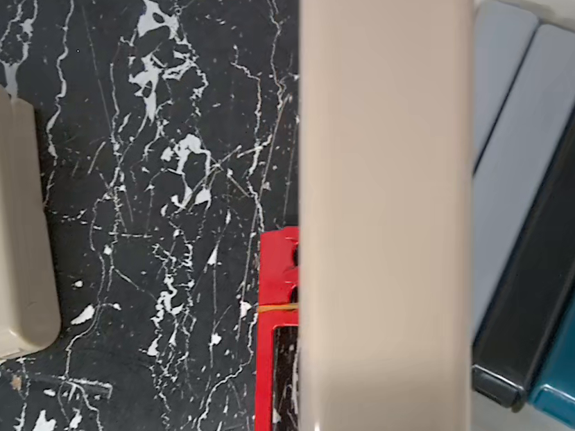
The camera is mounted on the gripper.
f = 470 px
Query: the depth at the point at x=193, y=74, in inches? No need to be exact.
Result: 12 in.
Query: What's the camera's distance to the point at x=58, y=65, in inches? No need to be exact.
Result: 13 in.
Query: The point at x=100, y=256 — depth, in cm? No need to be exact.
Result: 30 cm.
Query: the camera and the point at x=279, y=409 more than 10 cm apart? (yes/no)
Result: Yes.
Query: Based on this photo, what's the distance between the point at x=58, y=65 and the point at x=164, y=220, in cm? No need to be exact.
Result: 13 cm.
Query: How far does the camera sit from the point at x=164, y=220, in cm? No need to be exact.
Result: 28 cm.
